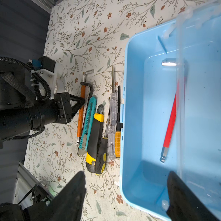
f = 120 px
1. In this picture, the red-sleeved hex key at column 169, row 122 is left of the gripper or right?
right
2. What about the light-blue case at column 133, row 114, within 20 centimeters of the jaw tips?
yep
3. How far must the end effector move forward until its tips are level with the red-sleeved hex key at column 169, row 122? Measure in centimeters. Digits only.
13.3
